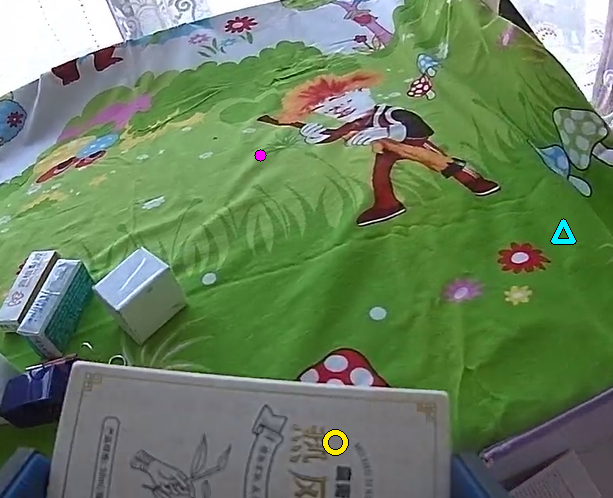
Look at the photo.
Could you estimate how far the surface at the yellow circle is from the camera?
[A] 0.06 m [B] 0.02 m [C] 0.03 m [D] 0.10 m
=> D
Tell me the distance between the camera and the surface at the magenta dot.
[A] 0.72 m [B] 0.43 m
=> B
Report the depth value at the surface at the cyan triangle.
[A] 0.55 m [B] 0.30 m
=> B
